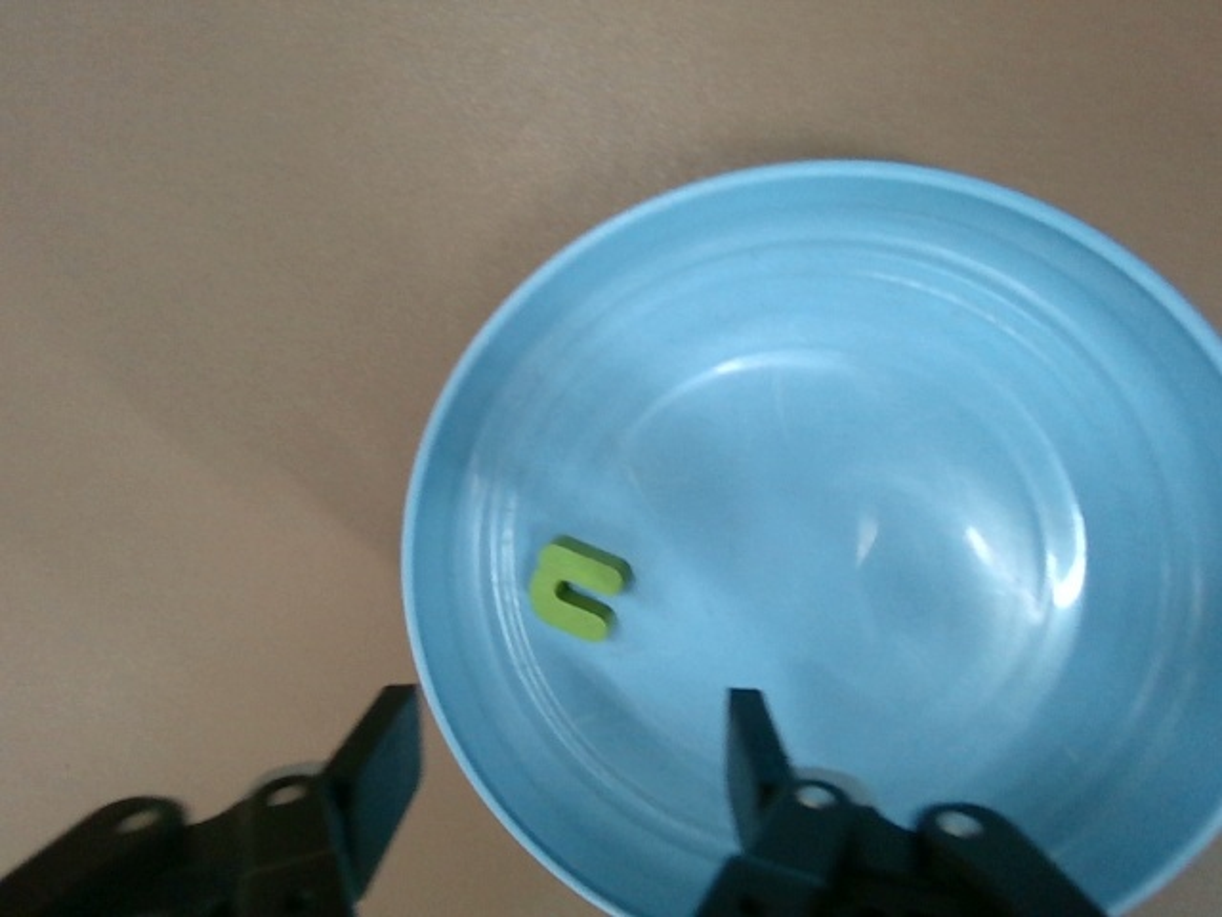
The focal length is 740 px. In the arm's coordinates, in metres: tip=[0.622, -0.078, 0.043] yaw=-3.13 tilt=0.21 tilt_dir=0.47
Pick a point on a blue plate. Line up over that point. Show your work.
Blue plate: at (917, 306)
Where the gripper would land: (608, 664)
Error right in the picture ~ 0.076 m
Error up in the picture ~ 0.095 m
Picture right, in the arm's axes = (cos(yaw), sin(yaw)) = (cos(-3.13), sin(-3.13)) = (-1.000, -0.012)
Picture up, in the arm's axes = (-sin(yaw), cos(yaw)) = (0.012, -1.000)
Move = error right * picture right + error up * picture up = 0.076 * (-1.000, -0.012) + 0.095 * (0.012, -1.000) = (-0.075, -0.096) m
Target = tip + move = (0.622, -0.078) + (-0.075, -0.096) = (0.547, -0.174) m
Length of the move = sqrt((-0.075)**2 + (-0.096)**2) = 0.122 m
Lined up before the move (within 0.02 m)? 0.122 >= 0.02, so no
